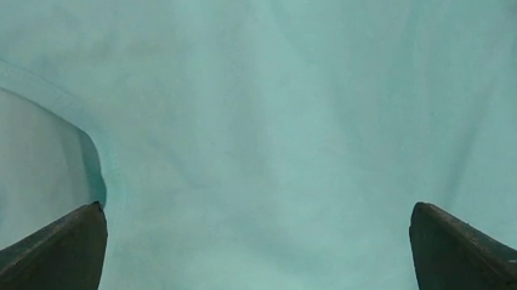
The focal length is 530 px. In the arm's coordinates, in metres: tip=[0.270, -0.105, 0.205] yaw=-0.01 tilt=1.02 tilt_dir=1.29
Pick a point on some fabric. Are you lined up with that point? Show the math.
Fabric: at (250, 46)
Where the gripper would land if lowered vertically: (135, 201)
Offset right in the image ≈ 0.077 m
Offset up in the image ≈ 0.105 m
Image right, in the arm's axes = (cos(yaw), sin(yaw)) = (cos(-0.01), sin(-0.01)) = (1.000, -0.010)
Image up, in the arm's axes = (-sin(yaw), cos(yaw)) = (0.010, 1.000)
Move = offset right × image right + offset up × image up = 0.077 × (1.000, -0.010) + 0.105 × (0.010, 1.000) = (0.078, 0.104) m
Goal = tip + move = (0.270, -0.105) + (0.078, 0.104) = (0.348, -0.001) m
Distance to move = √(0.078² + 0.104²) = 0.130 m
Lined up (within 0.02 m)? 0.130 ≥ 0.02, so no
